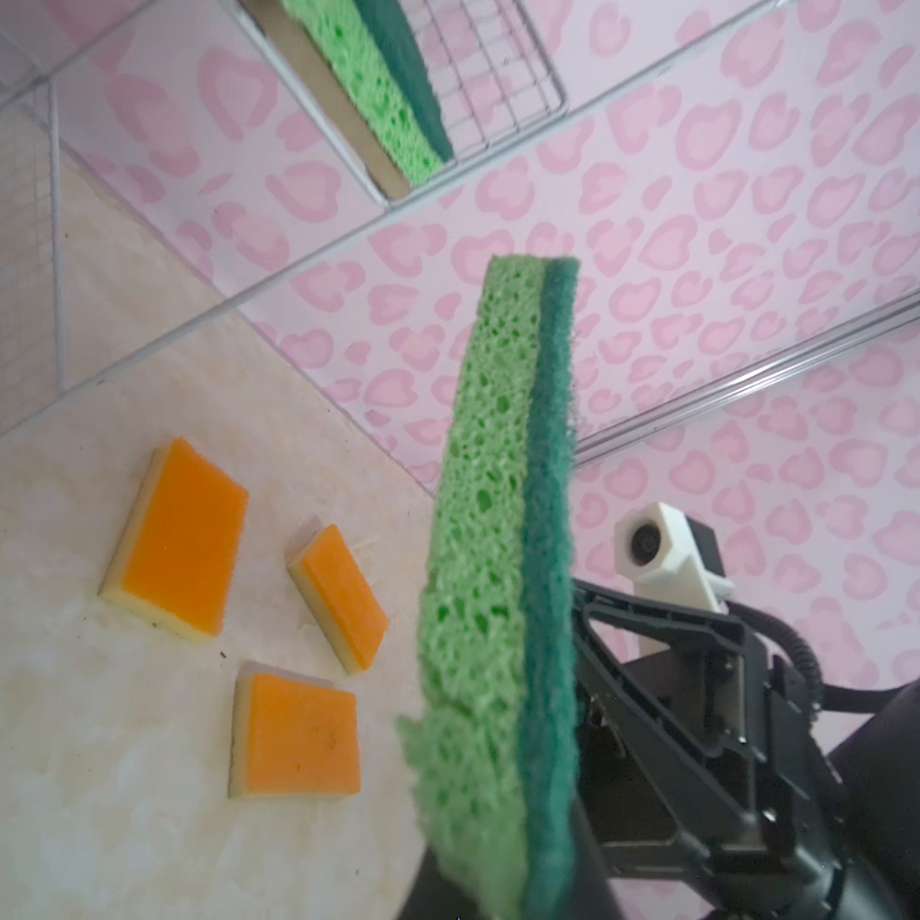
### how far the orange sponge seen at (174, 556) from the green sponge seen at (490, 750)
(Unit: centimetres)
about 33.5 centimetres

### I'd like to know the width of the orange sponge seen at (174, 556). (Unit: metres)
about 0.070 metres

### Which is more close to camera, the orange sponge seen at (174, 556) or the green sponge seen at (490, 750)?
the green sponge

